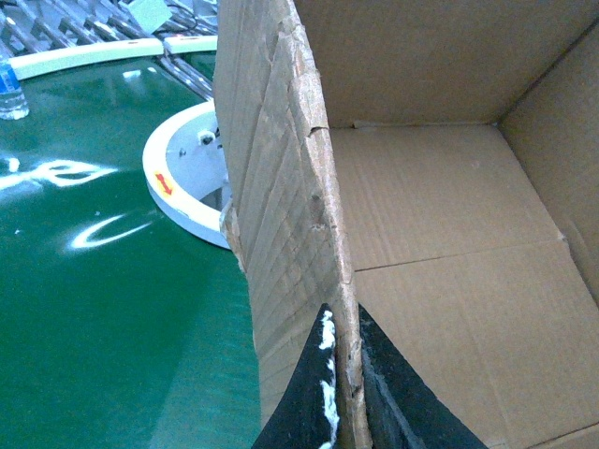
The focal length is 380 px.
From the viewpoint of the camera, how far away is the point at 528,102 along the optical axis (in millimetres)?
381

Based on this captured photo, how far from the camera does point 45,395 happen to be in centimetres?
40.8

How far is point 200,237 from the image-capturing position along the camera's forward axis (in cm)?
59.3

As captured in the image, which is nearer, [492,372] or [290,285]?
[290,285]

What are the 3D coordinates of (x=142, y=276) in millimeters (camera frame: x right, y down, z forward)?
(-241, 62, 542)

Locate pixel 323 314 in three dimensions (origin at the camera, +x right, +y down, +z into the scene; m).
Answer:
(0.003, 0.018, 0.085)

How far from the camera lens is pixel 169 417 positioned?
1.326 ft

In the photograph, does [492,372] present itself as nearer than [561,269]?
Yes

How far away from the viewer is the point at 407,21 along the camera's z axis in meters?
0.28

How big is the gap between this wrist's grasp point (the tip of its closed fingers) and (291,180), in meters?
0.04

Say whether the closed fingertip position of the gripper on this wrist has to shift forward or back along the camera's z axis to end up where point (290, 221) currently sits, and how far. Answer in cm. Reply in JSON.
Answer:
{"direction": "forward", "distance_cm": 2.2}

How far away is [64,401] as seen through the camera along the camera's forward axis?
0.41m

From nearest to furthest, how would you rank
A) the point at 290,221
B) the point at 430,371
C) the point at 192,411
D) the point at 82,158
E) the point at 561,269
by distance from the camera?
the point at 290,221 < the point at 430,371 < the point at 561,269 < the point at 192,411 < the point at 82,158

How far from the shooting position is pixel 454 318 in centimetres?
29.2

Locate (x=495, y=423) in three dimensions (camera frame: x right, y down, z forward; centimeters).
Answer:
(13.1, 13.5, 26.5)

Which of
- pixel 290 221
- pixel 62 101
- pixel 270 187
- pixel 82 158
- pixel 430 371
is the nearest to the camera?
pixel 290 221

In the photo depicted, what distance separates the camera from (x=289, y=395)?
70 millimetres

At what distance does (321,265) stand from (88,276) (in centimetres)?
54.0

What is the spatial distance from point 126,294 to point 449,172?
0.44 metres

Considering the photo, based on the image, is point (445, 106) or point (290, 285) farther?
point (445, 106)

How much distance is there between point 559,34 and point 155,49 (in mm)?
1140

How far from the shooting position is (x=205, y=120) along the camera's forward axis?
0.84 meters

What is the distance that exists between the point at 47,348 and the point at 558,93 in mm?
617

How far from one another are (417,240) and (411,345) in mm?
90

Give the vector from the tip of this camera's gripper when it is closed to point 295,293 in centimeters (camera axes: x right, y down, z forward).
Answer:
(-1.4, -0.2, 2.8)

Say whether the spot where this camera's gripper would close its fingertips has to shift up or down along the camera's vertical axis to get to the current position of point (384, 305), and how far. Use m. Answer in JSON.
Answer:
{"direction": "down", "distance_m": 0.032}

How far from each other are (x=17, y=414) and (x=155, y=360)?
0.14m
